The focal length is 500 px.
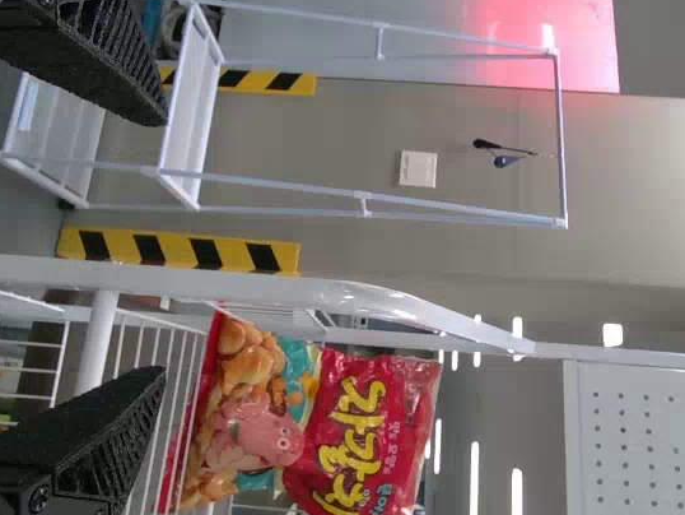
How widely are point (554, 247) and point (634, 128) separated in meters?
0.515

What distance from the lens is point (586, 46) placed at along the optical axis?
5.594 ft

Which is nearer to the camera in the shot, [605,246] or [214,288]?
[214,288]

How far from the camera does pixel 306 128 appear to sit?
168.2 cm

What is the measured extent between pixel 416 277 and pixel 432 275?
0.155ft

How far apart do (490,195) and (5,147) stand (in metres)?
1.396

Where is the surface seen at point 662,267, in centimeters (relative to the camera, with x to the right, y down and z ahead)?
(97.3, 2.9, 147.1)

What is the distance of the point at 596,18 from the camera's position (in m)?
1.732

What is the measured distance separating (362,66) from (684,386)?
4.935ft

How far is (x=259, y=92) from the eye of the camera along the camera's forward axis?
1.729 metres

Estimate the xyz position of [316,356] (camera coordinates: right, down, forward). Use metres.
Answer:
(-0.024, 0.092, 0.469)

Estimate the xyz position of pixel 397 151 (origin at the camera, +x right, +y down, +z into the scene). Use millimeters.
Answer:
(183, -350, 1634)

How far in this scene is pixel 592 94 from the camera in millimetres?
1643

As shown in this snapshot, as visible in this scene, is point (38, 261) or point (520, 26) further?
point (520, 26)

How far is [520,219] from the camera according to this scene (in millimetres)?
1328

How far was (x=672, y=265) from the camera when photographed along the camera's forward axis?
1469mm

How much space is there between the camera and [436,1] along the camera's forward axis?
5.887 feet

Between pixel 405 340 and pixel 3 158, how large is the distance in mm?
1322

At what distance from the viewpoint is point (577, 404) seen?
1.583 feet

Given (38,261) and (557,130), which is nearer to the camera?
(38,261)

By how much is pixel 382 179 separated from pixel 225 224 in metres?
0.523
